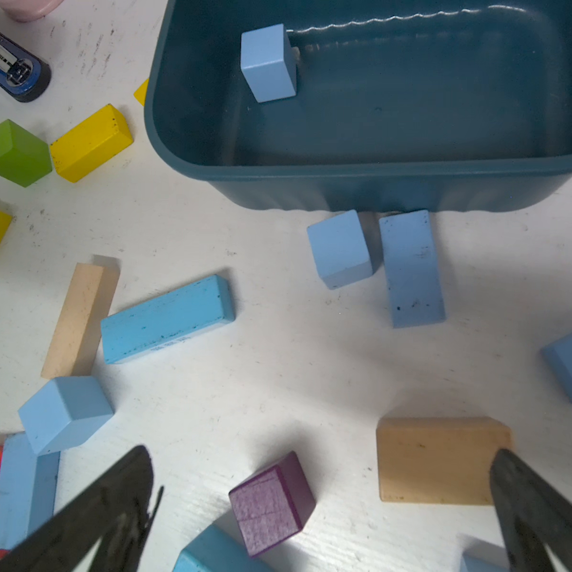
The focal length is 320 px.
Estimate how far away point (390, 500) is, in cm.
14.5
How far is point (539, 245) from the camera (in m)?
0.183
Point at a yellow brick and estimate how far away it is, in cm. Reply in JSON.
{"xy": [100, 137], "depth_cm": 24.8}
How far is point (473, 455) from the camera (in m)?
0.142
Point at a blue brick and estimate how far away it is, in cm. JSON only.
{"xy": [164, 320], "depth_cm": 20.3}
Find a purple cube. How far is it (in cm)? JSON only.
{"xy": [271, 501], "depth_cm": 15.4}
